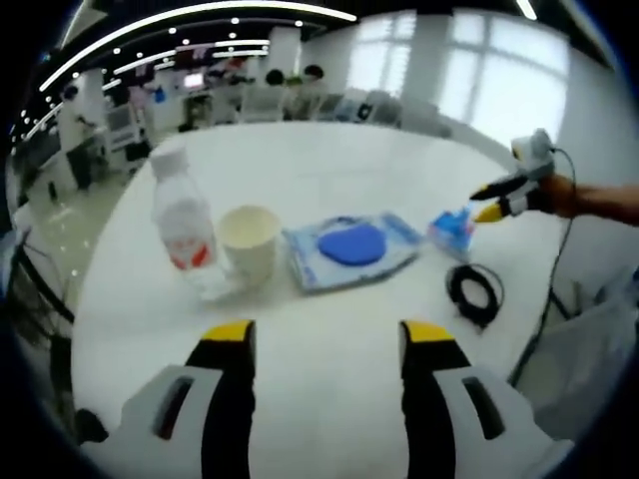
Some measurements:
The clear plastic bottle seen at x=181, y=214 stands 16.8 cm high.
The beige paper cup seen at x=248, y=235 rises 8.0 cm from the table.
